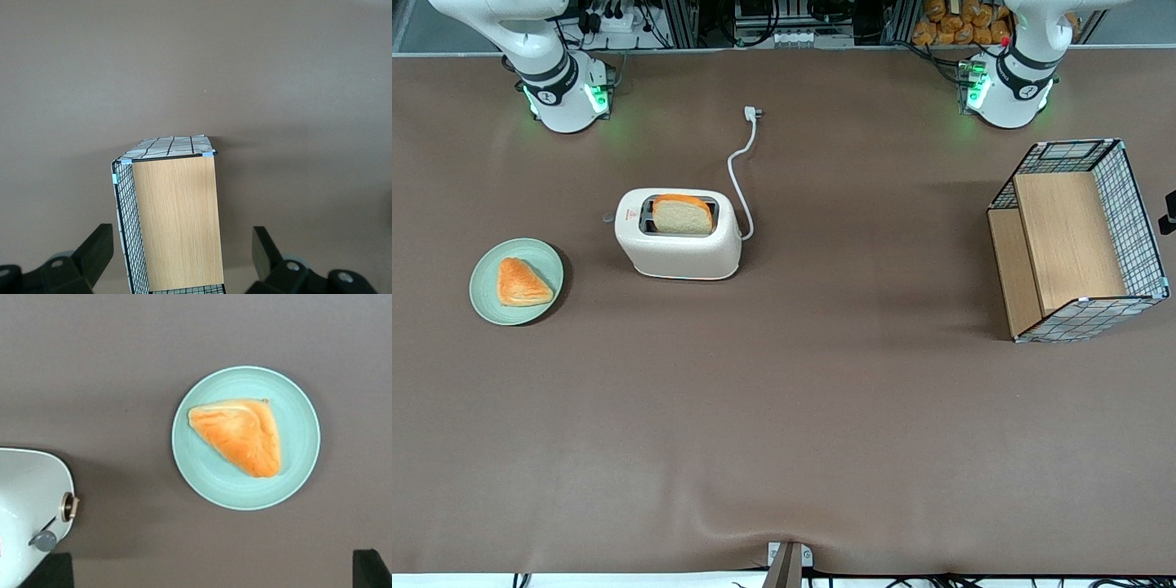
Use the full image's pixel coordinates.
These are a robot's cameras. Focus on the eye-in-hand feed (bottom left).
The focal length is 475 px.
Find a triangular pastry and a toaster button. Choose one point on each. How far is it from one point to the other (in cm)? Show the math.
Triangular pastry: at (238, 437), depth ≈ 61.7 cm
Toaster button: at (43, 540), depth ≈ 52.8 cm
Gap in the image plane ≈ 24.2 cm
Depth gap = 61.7 − 52.8 = 8.9 cm
Straight-line distance = √(gap in the image plane² + depth gap²) = √(24.2² + 8.9²) = 25.8 cm
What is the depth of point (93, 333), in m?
0.641
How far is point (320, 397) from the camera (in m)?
0.655
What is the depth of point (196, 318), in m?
0.639
